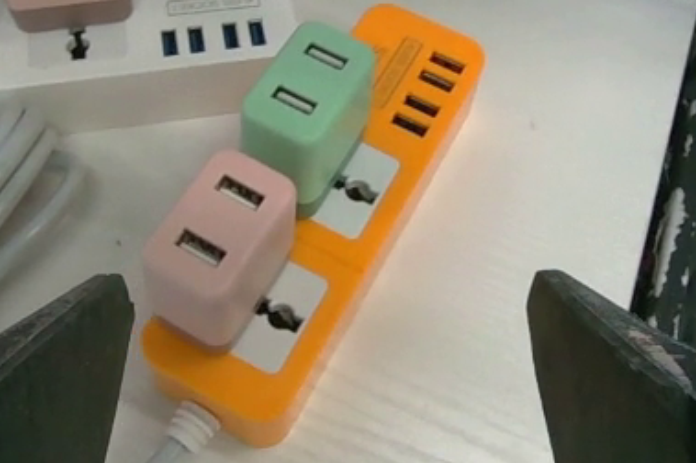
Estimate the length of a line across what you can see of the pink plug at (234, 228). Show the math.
Real size ≈ 4.7 cm
Opposite edges: (170, 322), (273, 172)
Size in the image = √((273 - 170)² + (322 - 172)²) = 182 px
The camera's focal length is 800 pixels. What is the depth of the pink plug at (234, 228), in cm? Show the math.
Distance from the camera = focal length · real size / size in the image = 800 · 4.7 / 182 = 20.7 cm
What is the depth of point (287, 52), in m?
0.226
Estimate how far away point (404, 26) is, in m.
0.292
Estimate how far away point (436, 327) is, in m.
0.268
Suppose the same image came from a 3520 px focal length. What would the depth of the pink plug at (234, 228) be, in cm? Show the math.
Distance from the camera = focal length · real size / size in the image = 3520 · 4.7 / 182 = 90.9 cm
